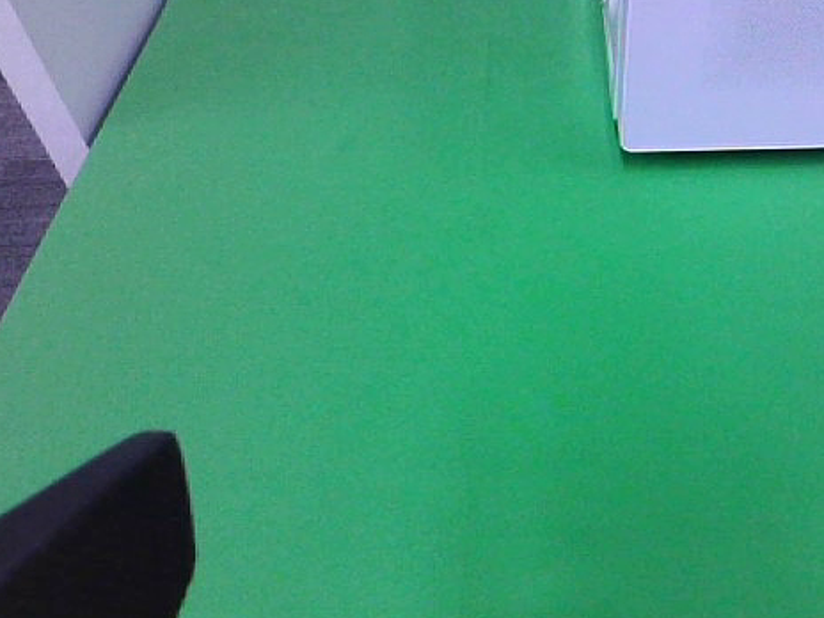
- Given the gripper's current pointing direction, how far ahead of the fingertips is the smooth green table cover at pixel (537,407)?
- 279 millimeters
